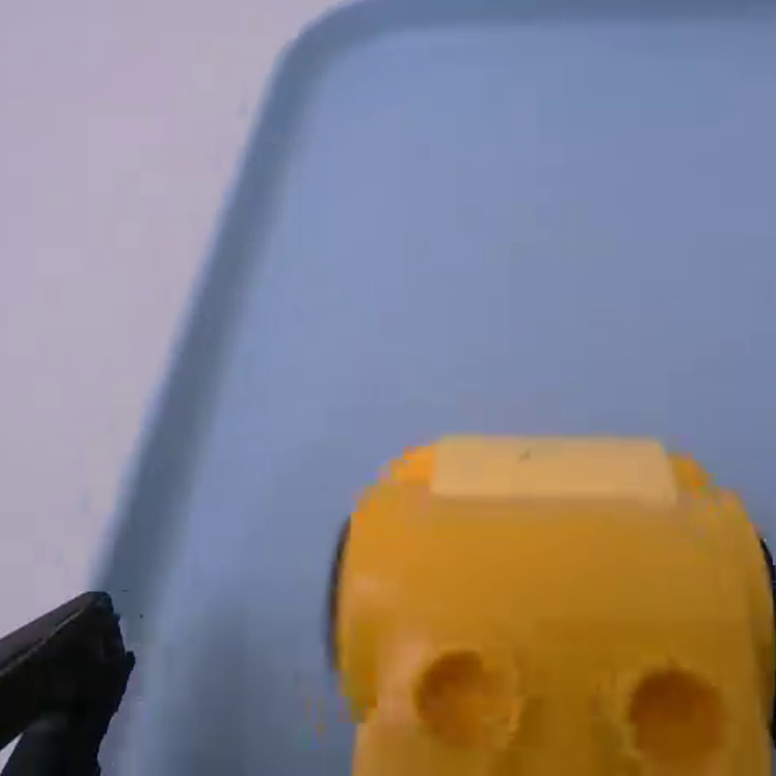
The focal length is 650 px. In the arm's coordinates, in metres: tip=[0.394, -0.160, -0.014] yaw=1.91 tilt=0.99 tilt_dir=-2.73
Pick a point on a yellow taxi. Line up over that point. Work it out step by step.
Yellow taxi: at (552, 593)
Spot straight below the gripper: (436, 625)
Error right in the image ≈ 0.016 m
Error up in the image ≈ -0.002 m
Image right, in the arm's axes = (cos(yaw), sin(yaw)) = (cos(1.91), sin(1.91)) = (-0.333, 0.943)
Image up, in the arm's axes = (-sin(yaw), cos(yaw)) = (-0.943, -0.333)
Move = error right × image right + error up × image up = 0.016 × (-0.333, 0.943) + (-0.002) × (-0.943, -0.333) = (-0.003, 0.016) m
New position = tip + move = (0.394, -0.160) + (-0.003, 0.016) = (0.391, -0.144) m
Length of the move = √((-0.003)² + 0.016²) = 0.016 m
Lined up already (within 0.02 m)? 0.016 < 0.02, so yes
